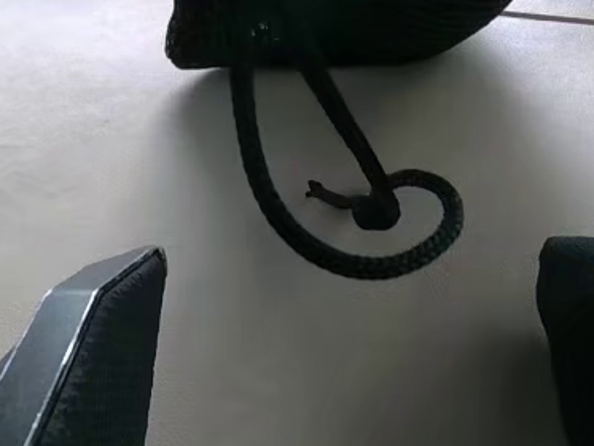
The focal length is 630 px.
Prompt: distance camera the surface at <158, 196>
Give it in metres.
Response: 0.144 metres

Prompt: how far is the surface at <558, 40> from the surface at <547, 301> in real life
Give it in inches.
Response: 4.3 inches

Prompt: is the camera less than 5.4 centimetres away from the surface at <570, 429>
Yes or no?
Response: No

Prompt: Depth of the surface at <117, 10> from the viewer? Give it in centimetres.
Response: 21.8 centimetres

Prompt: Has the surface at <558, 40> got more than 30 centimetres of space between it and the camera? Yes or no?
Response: No

